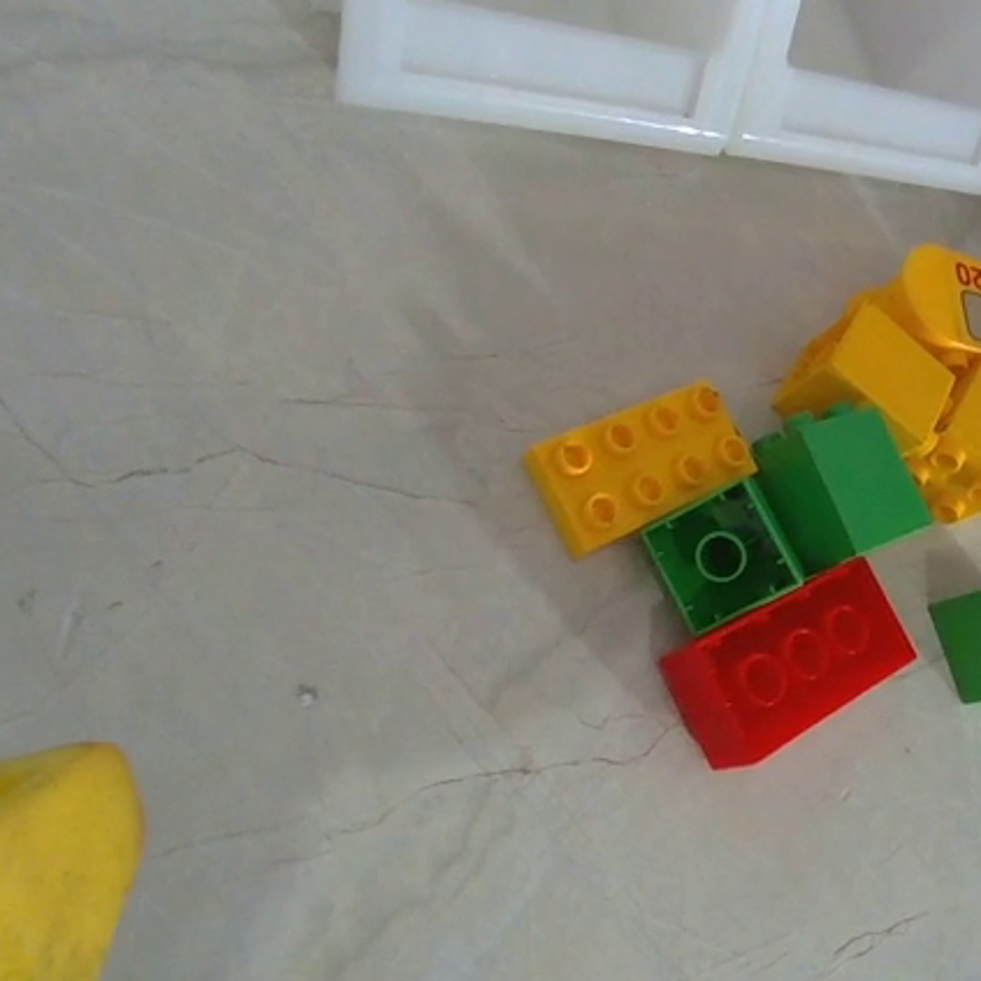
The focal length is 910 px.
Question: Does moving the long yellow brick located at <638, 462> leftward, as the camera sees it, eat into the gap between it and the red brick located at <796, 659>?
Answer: no

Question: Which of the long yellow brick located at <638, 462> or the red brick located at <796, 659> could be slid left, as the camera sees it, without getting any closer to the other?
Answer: the long yellow brick

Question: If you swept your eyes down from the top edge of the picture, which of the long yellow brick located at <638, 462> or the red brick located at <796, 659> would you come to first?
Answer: the long yellow brick

